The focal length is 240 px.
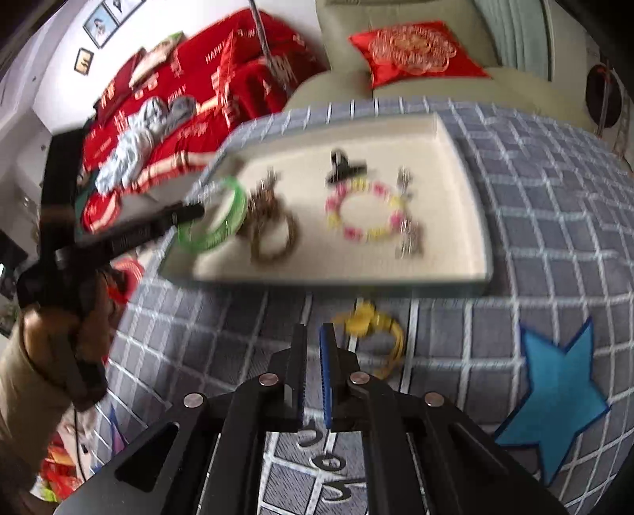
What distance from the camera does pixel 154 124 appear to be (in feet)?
3.439

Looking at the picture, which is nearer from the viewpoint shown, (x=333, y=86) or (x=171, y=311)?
(x=171, y=311)

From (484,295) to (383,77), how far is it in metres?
0.764

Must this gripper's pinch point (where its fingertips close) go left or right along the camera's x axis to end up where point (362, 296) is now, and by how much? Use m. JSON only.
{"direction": "right", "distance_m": 0.035}

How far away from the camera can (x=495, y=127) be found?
0.208m

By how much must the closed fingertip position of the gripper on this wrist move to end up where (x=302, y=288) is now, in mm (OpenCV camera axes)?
(-6, -25, 38)

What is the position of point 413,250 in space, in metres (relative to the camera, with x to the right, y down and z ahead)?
(0.078, -0.015, 0.173)

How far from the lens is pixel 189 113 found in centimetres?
110.5

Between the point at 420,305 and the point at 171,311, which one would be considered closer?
the point at 420,305

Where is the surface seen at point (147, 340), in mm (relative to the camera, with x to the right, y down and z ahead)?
(-193, 83, 235)

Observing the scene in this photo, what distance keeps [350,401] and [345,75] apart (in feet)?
2.947

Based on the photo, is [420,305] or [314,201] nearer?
[420,305]

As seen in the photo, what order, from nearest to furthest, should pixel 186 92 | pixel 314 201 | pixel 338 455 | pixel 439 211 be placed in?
pixel 338 455 < pixel 439 211 < pixel 314 201 < pixel 186 92

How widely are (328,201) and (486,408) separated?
21.2 centimetres

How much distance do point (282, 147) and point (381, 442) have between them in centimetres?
32.9

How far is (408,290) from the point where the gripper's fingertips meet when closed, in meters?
0.067

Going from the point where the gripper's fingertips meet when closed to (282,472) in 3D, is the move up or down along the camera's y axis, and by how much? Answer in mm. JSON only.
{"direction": "down", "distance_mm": 105}

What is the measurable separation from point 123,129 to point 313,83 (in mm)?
1694

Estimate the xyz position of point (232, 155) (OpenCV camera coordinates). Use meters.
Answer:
(-0.115, -0.171, 0.319)

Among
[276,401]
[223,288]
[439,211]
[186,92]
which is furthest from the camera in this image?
[186,92]

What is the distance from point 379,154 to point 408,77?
58.6 centimetres

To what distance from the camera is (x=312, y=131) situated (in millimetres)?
270

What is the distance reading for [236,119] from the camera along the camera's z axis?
2.392 feet

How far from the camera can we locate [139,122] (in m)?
1.115

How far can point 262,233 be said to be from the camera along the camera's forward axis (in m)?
0.237

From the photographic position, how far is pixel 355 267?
185 mm

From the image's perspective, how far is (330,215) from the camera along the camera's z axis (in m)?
0.213
